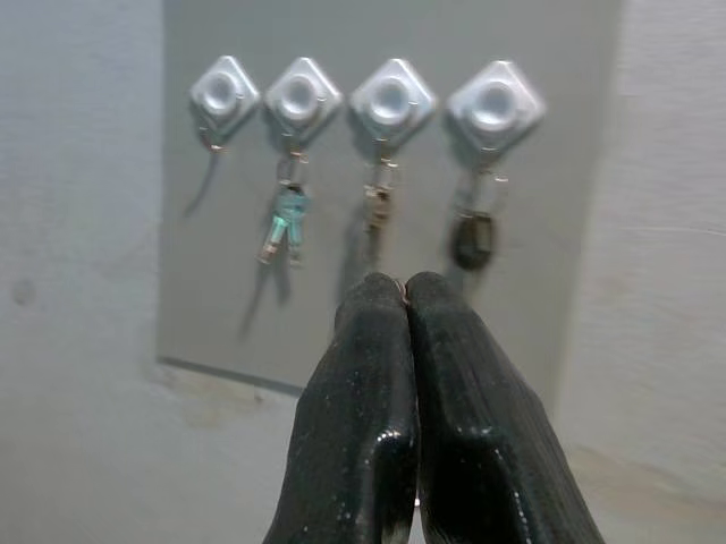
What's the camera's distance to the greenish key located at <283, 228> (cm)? 31.7 cm
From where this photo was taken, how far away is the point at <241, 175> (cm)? 32.4 cm
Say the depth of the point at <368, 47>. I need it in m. 0.285 m
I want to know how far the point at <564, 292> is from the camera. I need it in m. 0.275 m
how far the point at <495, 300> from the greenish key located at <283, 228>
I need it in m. 0.148 m
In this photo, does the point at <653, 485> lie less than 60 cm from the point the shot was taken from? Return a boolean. true
